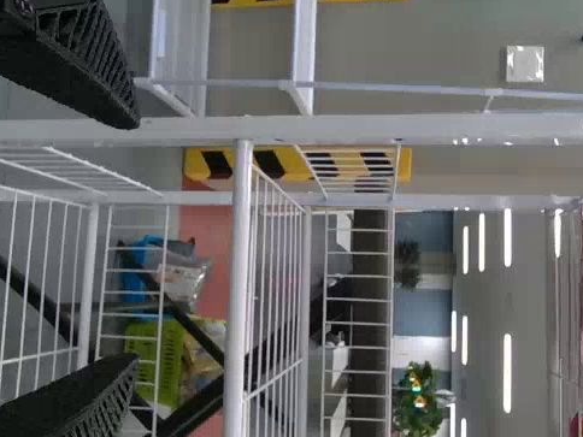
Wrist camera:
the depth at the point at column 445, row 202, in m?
~0.521 metres.
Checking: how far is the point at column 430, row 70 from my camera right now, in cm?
~154.9 centimetres.
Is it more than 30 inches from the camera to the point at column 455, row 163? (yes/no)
Yes.
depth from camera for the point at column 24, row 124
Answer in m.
~0.339 metres.
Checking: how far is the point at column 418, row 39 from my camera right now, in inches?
~62.1 inches.
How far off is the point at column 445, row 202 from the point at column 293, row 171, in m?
~1.126 metres.
